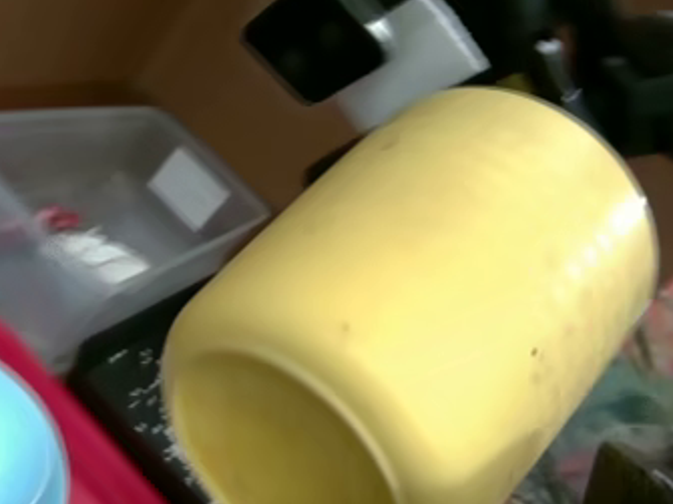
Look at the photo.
**Question:** The surface at (131, 217) is how far from the camera?
**Answer:** In this image, the depth of the surface at (131, 217) is roughly 69.2 centimetres.

**Question:** I'd like to know which is nearer the camera: the surface at (157, 55) or the surface at (663, 201).
**Answer:** Between the surface at (663, 201) and the surface at (157, 55), the nearer to the camera turns out to be the surface at (663, 201).

**Question:** Which sits further from the lens, the surface at (57, 344) or the surface at (316, 442)?
**Answer:** Of the surface at (316, 442) and the surface at (57, 344), the one sitting further away is the surface at (57, 344).

**Question:** camera distance: the surface at (13, 119) less than the surface at (475, 320)? Reply YES or NO.
**Answer:** NO

**Question:** How long would a straight line from the surface at (316, 442) to the surface at (13, 119) be?
**Answer:** Measured point to point, the surface at (316, 442) and the surface at (13, 119) are 49.2 centimetres apart.

